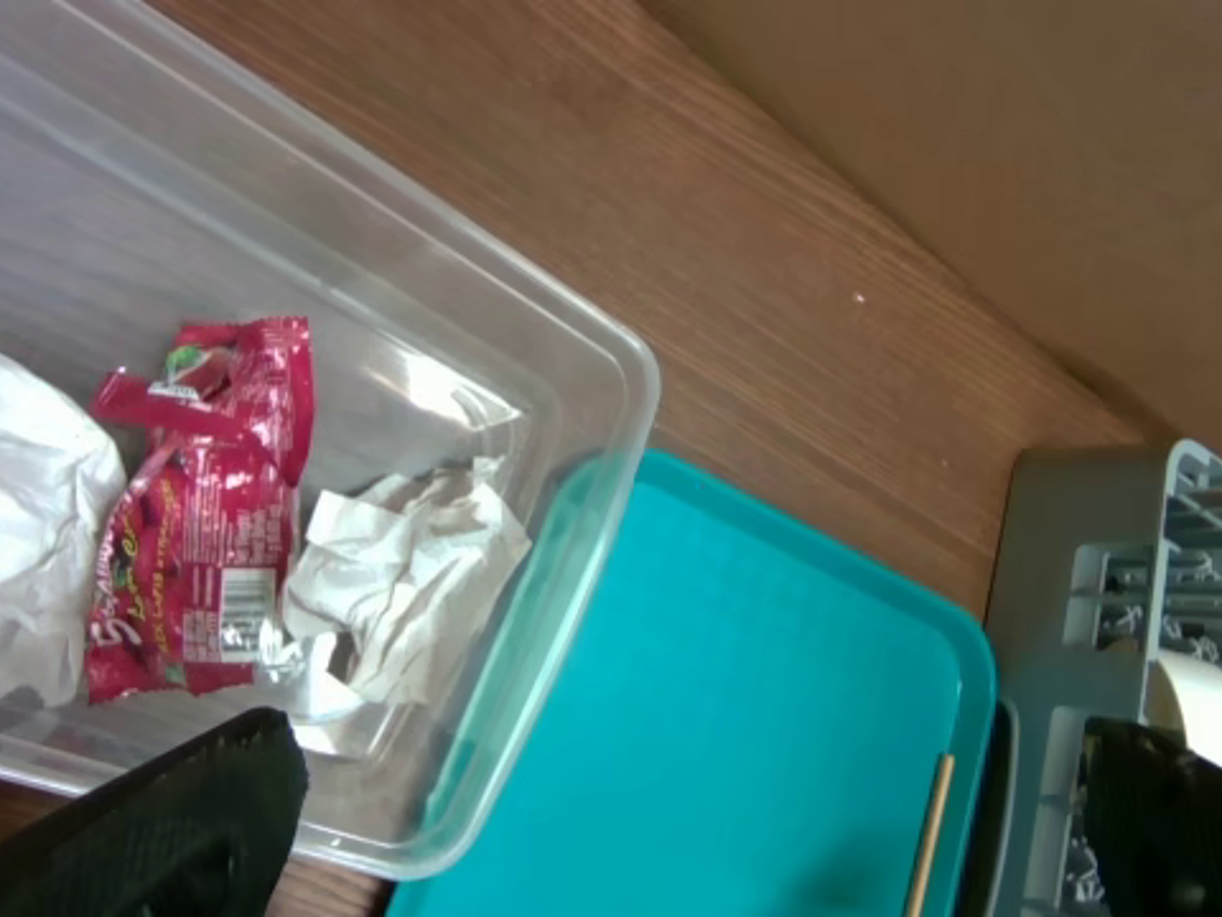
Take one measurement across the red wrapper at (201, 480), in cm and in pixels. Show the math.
Physical size ≈ 12.4 cm
Opposite edges: (195, 692), (206, 328)
Apparent size = √((206 − 195)² + (692 − 328)²) = 364 px
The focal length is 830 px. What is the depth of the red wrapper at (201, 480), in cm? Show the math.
Distance = focal length × physical size ÷ apparent size = 830 × 12.4 ÷ 364 = 28.3 cm
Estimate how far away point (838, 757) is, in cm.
44.3
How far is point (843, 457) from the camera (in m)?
0.47
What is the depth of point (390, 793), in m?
0.33
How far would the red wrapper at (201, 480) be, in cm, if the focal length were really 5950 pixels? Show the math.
Distance = focal length × physical size ÷ apparent size = 5950 × 12.4 ÷ 364 = 202.7 cm
